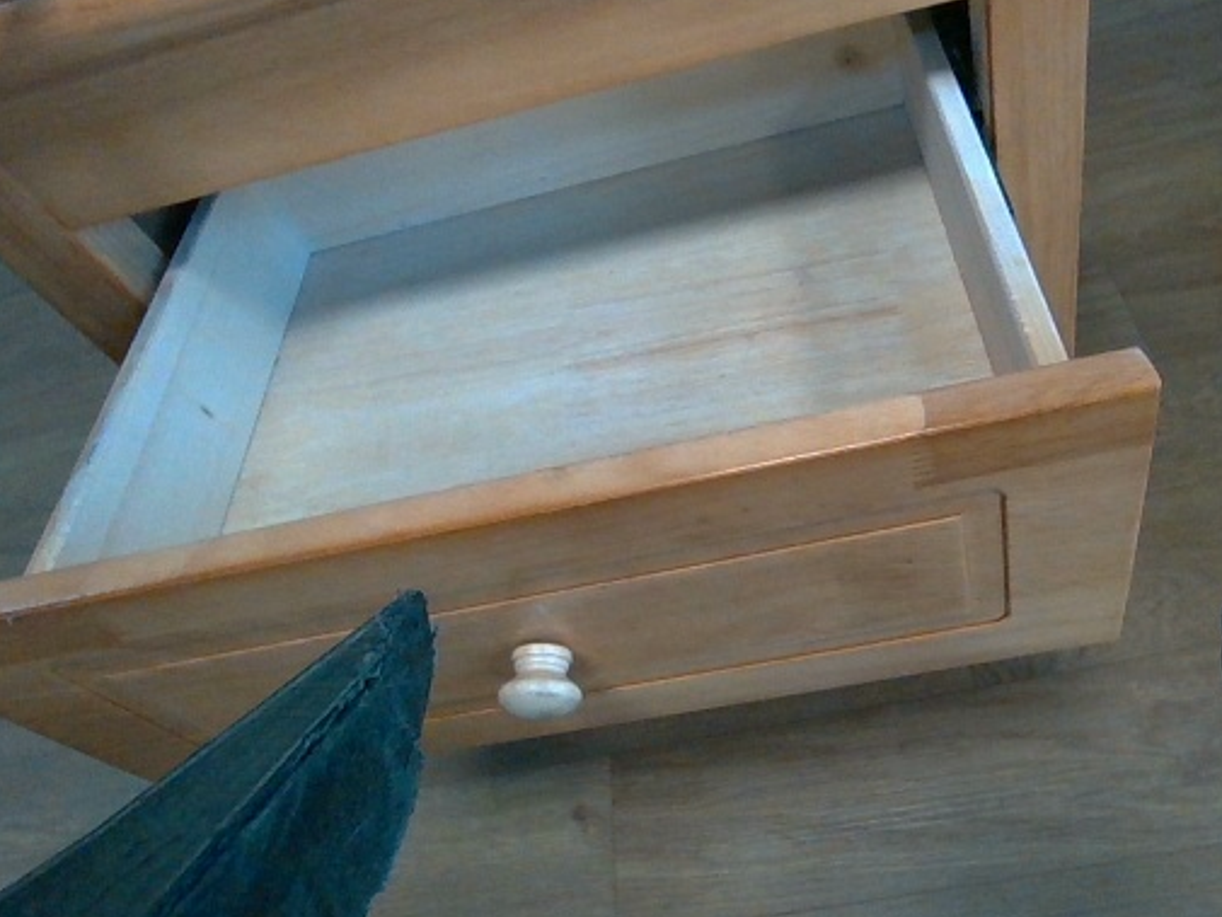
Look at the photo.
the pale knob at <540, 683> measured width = 20 millimeters
